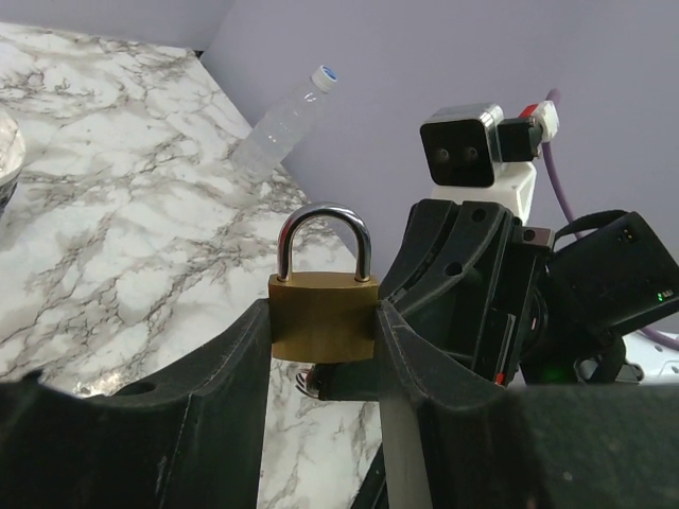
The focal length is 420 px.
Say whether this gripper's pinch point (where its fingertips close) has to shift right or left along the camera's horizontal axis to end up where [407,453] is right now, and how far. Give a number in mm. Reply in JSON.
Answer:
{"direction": "right", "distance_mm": 17}

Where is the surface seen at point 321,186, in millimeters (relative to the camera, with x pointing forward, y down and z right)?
(793, -140, -39)

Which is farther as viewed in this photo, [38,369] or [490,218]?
[38,369]

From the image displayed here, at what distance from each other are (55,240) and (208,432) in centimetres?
41.7

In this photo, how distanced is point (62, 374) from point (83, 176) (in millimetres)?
229

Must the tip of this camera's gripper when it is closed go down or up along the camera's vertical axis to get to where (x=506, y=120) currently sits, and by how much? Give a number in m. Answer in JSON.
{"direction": "up", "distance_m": 0.094}

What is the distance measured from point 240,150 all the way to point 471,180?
49.1 cm

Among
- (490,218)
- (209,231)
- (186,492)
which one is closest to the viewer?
(186,492)

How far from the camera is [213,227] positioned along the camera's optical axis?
0.56m

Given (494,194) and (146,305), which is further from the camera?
(146,305)

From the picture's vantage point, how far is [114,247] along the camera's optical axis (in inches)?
17.22

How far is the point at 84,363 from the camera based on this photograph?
358 millimetres

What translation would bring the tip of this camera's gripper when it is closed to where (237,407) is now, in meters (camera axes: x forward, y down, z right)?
(-0.059, 0.013, -0.016)

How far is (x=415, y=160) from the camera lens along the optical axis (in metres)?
0.70

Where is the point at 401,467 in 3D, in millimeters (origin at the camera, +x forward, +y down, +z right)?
(75, 38, 11)

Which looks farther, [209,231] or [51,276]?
[209,231]

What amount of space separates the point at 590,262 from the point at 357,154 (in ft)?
1.79

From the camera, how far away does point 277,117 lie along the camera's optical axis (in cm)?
59.9

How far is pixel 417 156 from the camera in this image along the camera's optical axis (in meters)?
0.70

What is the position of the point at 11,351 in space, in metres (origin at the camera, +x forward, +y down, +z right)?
(0.326, 0.073, -0.263)

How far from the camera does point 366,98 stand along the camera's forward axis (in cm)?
70.5

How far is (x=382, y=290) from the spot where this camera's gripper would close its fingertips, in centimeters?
5.1

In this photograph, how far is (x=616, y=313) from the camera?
0.24m

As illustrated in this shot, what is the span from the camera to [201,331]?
1.499 feet

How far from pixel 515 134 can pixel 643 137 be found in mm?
479

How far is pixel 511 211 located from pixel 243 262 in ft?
1.33

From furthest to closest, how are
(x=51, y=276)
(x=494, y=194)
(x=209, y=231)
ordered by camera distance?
(x=209, y=231) > (x=51, y=276) > (x=494, y=194)
